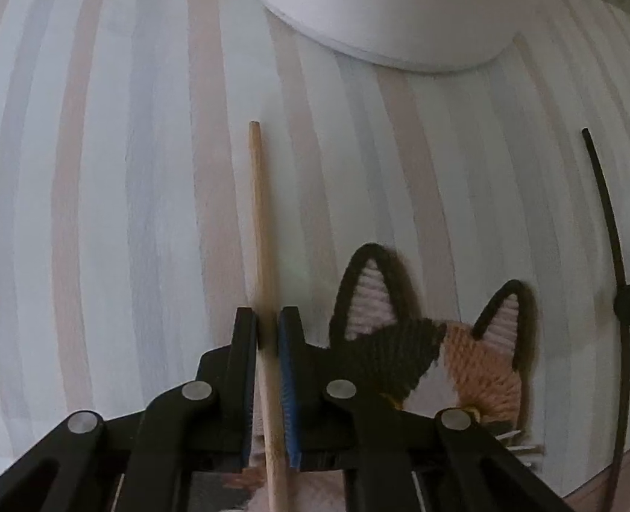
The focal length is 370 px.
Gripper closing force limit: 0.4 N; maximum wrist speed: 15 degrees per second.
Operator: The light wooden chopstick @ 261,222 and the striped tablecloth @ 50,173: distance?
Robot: 9.5 cm
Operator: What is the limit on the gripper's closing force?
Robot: The gripper's closing force limit is 0.4 N.
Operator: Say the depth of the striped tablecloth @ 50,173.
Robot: 12.5 cm
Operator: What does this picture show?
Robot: It shows a black gripper holding a thin wooden stick above a pastel striped surface with a cat design on it.
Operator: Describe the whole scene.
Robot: A black two-jaw gripper holds a thin, light wooden stick over a surface with pale pink and grey-blue stripes. A cat design with dark and orange patches and pink inner ears is partly hidden behind the gripper. A round-edged white object is at the top, and a thin black cord or rod runs along the right side.
